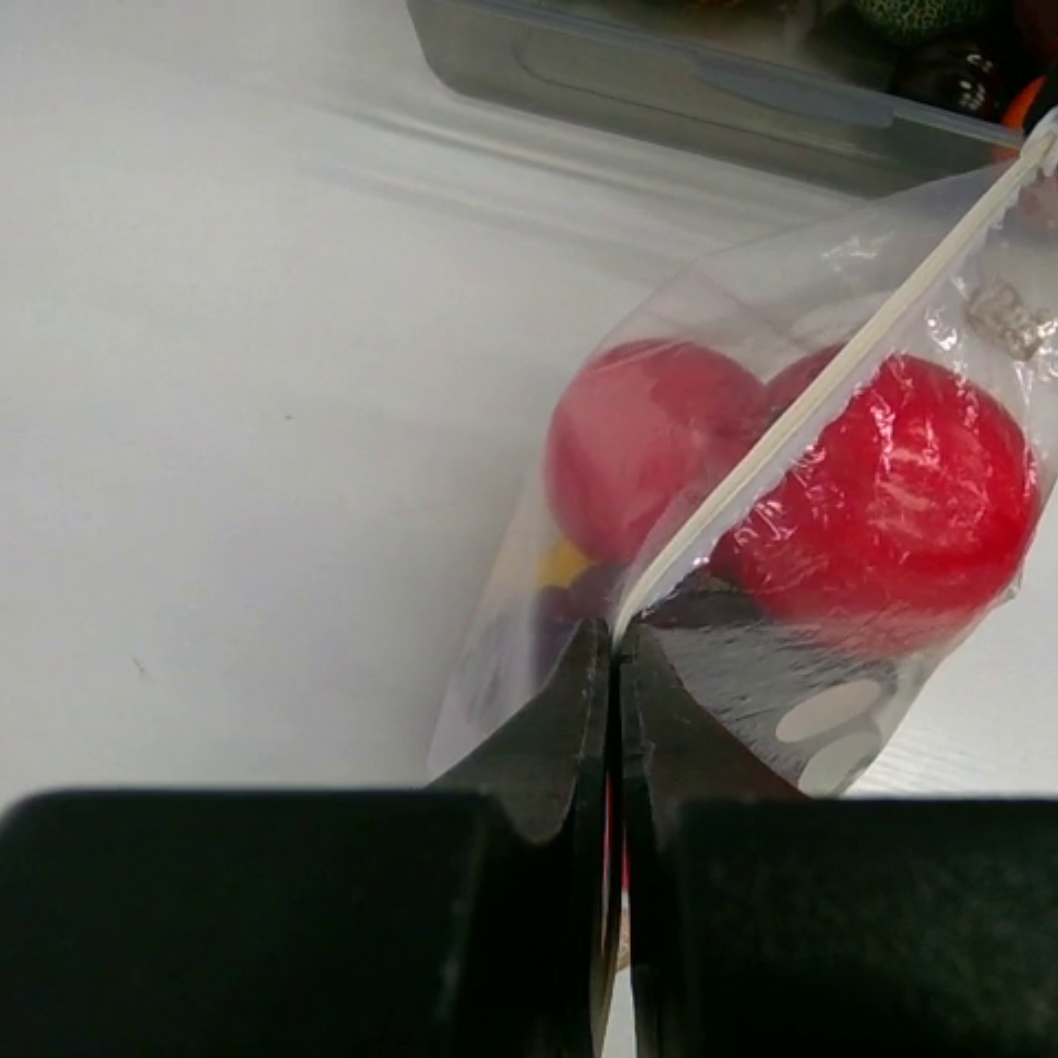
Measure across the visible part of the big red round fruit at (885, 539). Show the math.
Real size: about 7.3 cm
Edges: (805, 627), (1003, 411)
Size in the image = sqrt((1003 - 805)^2 + (627 - 411)^2) = 293 px
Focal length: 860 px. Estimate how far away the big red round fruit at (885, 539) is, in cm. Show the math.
Depth = focal length * real size / size in the image = 860 * 7.3 / 293 = 21.4 cm
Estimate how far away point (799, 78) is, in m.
0.37
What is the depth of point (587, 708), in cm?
10.4
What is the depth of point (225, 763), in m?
0.34
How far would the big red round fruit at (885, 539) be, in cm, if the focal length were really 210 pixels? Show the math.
Depth = focal length * real size / size in the image = 210 * 7.3 / 293 = 5.2 cm
